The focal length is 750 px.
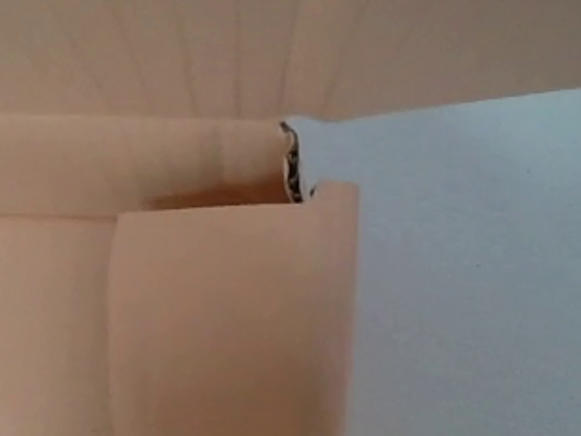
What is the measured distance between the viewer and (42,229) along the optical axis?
0.386ft

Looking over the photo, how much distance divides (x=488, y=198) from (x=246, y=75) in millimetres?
44

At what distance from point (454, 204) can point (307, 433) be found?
0.05 m

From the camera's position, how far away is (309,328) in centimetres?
9.3

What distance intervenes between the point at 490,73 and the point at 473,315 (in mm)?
39

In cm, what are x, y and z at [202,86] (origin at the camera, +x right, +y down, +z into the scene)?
(-1.4, -2.1, 12.1)

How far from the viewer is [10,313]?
0.381 ft

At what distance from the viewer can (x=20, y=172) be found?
0.384 feet

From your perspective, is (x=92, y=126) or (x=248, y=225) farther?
(x=92, y=126)

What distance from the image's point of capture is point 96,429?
11.5 centimetres

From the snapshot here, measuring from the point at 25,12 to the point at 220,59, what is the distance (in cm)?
3.2

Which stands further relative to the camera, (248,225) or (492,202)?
(492,202)

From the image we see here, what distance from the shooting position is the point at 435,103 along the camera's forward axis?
12.5cm

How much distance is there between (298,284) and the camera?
94 millimetres

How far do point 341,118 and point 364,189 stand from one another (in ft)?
0.04

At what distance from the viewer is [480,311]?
12.2 centimetres

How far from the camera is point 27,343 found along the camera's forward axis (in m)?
0.12

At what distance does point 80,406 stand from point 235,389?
0.04 metres

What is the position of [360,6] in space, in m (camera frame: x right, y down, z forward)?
(0.011, -0.034, 0.124)

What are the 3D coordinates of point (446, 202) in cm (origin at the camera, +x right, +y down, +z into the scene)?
(2.5, -0.2, 12.4)
